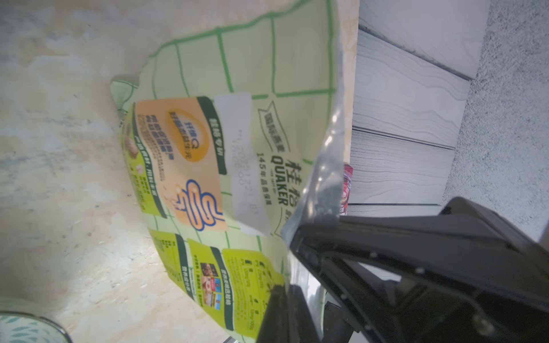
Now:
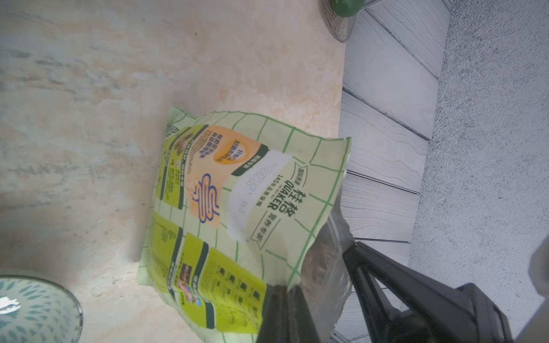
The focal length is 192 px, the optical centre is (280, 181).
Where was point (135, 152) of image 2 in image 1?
[104, 131]
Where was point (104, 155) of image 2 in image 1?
[61, 137]
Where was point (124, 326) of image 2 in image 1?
[136, 326]
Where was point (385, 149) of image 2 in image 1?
[414, 99]
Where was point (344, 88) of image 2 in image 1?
[360, 25]
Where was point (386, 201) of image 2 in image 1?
[413, 161]
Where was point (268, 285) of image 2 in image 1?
moved
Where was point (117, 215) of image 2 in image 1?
[98, 212]
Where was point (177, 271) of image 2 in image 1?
moved
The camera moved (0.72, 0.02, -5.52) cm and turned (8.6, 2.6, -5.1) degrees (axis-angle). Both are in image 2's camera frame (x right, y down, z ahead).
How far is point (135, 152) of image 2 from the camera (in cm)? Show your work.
In image 1: (104, 131)
Lens distortion: small
Corrected for the turn = (104, 131) rotated by (-8.6, -2.6, 5.1) degrees = (98, 144)
Parallax in x = 98 − 135 = -37 px
Pixels from centre = 98 − 280 = -182 px
Depth = (focal length × move right − pixels from centre × move ahead) / parallax = (192 × 0.72 − (-182) × (-5.52)) / (-37) = (138.24 − 1004.64) / (-37) = -866.4 / (-37) = 23.4 cm
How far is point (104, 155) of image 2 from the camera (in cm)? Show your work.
In image 1: (61, 137)
Lens distortion: small
Corrected for the turn = (61, 137) rotated by (-8.6, -2.6, 5.1) degrees = (51, 145)
Parallax in x = 51 − 104 = -53 px
Pixels from centre = 51 − 280 = -229 px
Depth = (focal length × move right − pixels from centre × move ahead) / parallax = (192 × 0.72 − (-229) × (-5.52)) / (-53) = (138.24 − 1264.08) / (-53) = -1125.84 / (-53) = 21.2 cm
